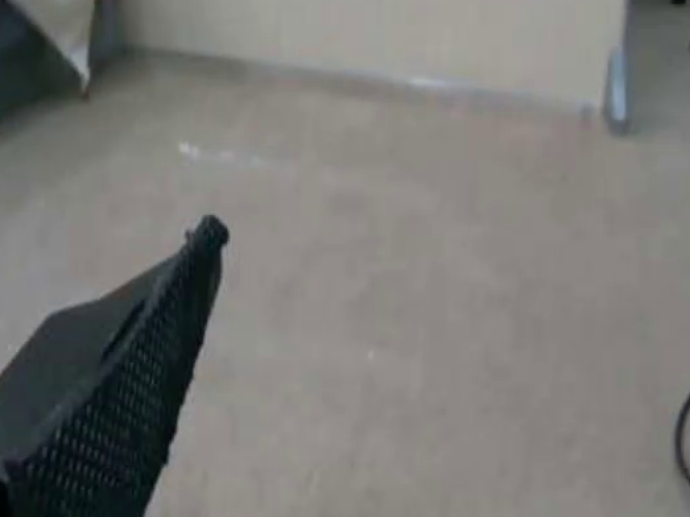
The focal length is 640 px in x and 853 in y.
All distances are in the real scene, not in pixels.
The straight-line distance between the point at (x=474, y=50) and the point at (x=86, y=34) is 78 cm.
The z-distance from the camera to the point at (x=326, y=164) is 114 cm.
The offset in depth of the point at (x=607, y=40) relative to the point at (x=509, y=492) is 69 cm.
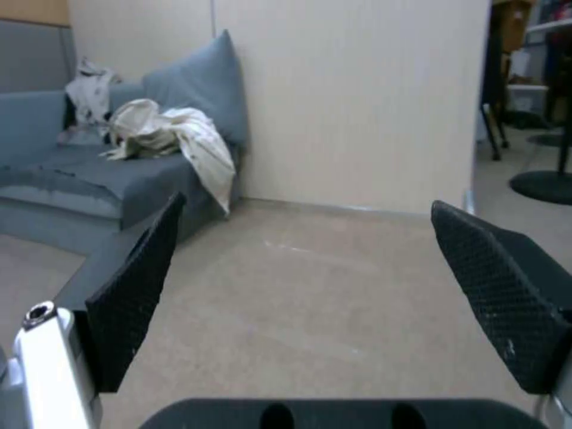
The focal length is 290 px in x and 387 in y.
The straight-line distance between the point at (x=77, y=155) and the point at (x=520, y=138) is 318 cm.
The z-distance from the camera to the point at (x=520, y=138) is 240 cm.
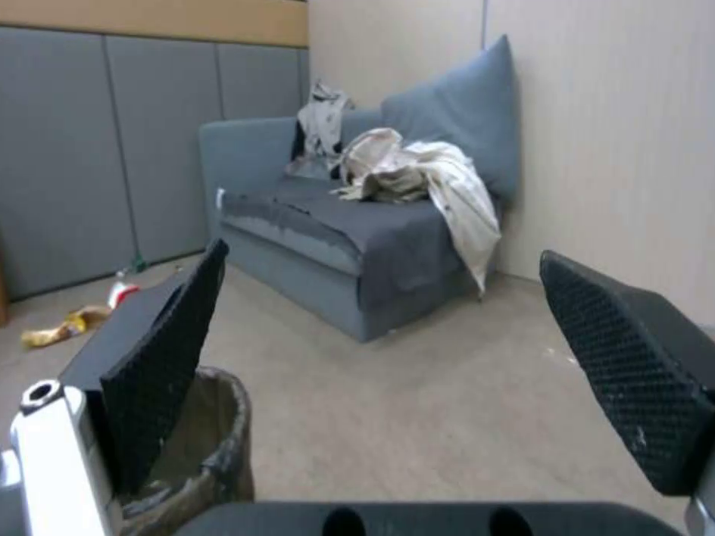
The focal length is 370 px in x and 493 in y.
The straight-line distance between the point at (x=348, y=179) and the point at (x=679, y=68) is 114 cm.
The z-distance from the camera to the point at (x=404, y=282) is 111 cm.
